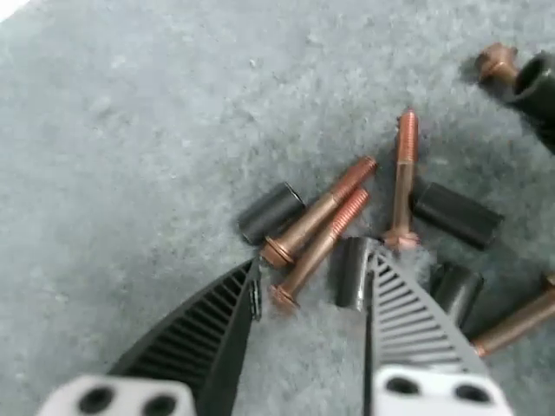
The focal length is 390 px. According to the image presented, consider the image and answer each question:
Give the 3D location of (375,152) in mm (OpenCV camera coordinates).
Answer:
(49, -28, 200)

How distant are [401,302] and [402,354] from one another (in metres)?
0.017

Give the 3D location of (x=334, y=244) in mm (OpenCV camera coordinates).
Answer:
(27, 18, 190)

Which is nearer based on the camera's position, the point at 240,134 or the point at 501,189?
the point at 501,189

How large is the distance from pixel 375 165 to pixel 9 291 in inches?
9.21

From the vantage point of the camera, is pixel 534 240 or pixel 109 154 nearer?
pixel 534 240

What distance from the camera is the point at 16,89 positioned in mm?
300

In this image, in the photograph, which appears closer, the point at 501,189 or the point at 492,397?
the point at 492,397

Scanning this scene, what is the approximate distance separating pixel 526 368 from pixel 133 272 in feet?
0.639

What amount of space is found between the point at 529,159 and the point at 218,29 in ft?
0.646

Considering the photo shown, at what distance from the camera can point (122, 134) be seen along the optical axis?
0.836 ft

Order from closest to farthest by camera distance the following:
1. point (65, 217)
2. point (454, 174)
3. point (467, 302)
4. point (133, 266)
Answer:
1. point (467, 302)
2. point (454, 174)
3. point (133, 266)
4. point (65, 217)

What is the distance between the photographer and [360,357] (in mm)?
175

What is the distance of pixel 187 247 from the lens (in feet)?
0.710

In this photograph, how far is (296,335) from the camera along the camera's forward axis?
0.610 feet

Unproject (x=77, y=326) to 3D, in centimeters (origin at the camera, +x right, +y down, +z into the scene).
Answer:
(-11.4, 6.8, 22.4)

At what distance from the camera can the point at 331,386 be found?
0.576 feet

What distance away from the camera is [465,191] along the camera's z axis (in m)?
0.181

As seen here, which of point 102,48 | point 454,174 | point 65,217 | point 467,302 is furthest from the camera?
point 102,48

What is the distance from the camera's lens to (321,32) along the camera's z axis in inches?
9.16

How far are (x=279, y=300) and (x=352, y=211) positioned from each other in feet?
0.181

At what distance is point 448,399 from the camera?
0.071m

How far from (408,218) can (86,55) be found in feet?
0.839
